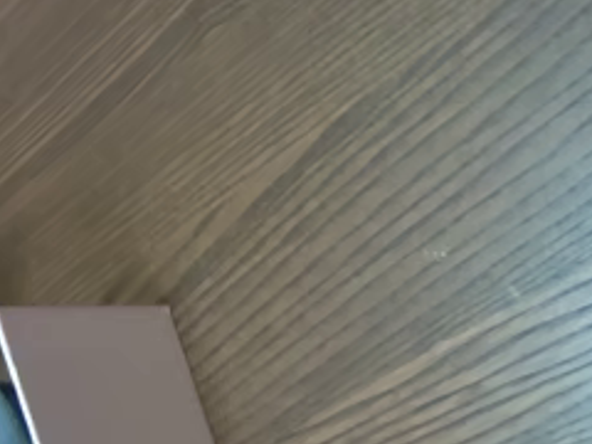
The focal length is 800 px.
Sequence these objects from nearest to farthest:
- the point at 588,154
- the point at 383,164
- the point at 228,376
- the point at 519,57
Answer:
the point at 588,154 < the point at 519,57 < the point at 383,164 < the point at 228,376

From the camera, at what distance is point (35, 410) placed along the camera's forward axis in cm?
34.0

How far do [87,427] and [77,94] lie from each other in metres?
0.208

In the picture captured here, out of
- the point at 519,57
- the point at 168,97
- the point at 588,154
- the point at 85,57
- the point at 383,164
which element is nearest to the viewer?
the point at 588,154

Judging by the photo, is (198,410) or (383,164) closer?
(383,164)

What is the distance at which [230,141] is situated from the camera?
0.430 metres

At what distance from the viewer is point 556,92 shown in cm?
34.0

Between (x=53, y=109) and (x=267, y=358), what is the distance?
0.654 ft

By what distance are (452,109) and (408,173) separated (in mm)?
36

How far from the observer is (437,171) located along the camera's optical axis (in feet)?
1.202

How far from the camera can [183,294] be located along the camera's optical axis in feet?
1.433

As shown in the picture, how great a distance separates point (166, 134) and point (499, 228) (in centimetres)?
19.3

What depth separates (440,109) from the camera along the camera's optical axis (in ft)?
1.210

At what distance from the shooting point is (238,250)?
0.421 m

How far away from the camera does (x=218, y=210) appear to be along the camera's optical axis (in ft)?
1.411

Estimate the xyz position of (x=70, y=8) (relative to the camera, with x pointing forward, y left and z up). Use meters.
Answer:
(0.497, 0.122, 0.118)

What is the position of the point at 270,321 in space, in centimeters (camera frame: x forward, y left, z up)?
(40.7, 1.1, -5.0)

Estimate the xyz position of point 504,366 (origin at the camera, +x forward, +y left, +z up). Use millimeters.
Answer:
(340, -92, -63)

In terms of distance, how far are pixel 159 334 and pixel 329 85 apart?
0.152 m

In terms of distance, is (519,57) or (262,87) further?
(262,87)

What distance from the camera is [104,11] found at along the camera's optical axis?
1.585 ft

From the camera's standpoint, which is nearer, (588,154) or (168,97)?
(588,154)

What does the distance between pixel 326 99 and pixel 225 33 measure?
0.072 m
